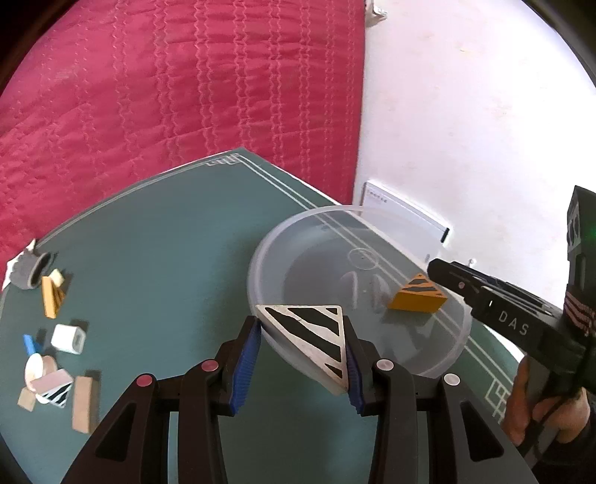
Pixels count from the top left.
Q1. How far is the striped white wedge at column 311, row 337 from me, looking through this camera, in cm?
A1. roughly 9.9 cm

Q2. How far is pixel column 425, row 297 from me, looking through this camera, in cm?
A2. roughly 19.6 cm

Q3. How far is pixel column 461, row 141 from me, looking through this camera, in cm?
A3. roughly 50.4 cm

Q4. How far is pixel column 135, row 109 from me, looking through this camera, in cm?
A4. roughly 33.3 cm

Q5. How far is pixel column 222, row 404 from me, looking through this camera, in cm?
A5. roughly 6.1 cm

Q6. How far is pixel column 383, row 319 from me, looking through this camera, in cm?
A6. roughly 20.9 cm

